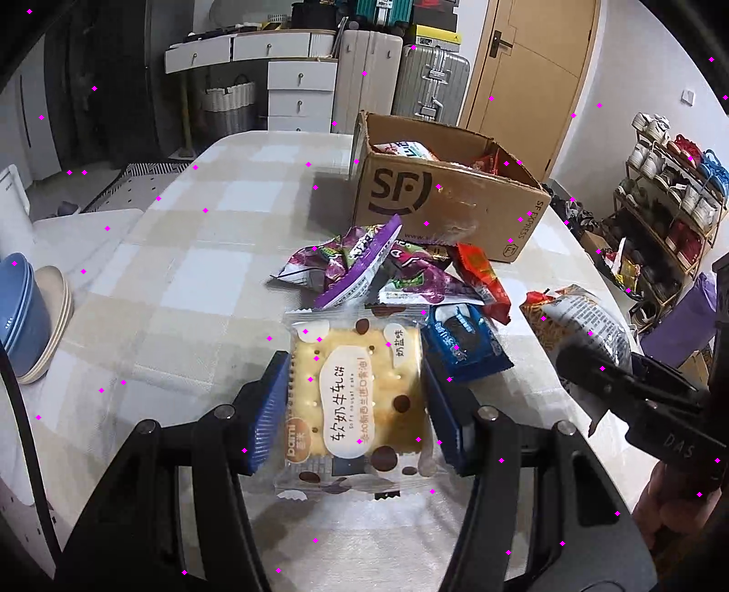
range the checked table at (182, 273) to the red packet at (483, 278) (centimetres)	30
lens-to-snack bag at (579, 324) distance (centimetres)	12
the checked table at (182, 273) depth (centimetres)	25
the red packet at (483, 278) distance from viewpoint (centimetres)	23
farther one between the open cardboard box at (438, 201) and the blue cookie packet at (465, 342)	open cardboard box
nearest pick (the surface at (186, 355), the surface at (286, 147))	surface at (186, 355)
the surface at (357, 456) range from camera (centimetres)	9
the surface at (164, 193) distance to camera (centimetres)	36
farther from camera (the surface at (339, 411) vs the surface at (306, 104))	surface at (306, 104)
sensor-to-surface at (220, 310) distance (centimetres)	23
